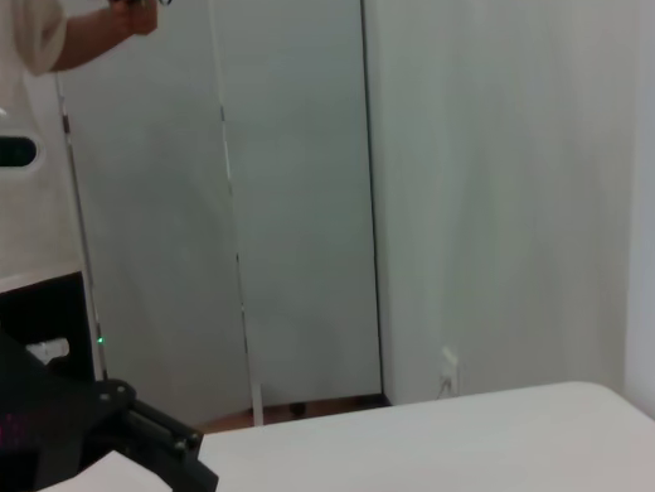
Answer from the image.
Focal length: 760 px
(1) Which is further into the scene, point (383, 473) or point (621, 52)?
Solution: point (621, 52)
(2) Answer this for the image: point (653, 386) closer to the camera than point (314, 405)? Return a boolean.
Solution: true
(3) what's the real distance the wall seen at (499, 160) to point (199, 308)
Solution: 1.055 m
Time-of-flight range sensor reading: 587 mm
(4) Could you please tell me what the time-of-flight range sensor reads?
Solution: It reads 587 mm.
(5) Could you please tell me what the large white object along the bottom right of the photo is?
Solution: It looks like a white tabletop with a rounded corner.
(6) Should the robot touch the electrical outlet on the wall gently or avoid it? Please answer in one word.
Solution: Avoid
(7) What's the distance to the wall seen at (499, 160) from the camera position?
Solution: 1.067 m
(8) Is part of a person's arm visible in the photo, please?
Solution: Yes, it is.
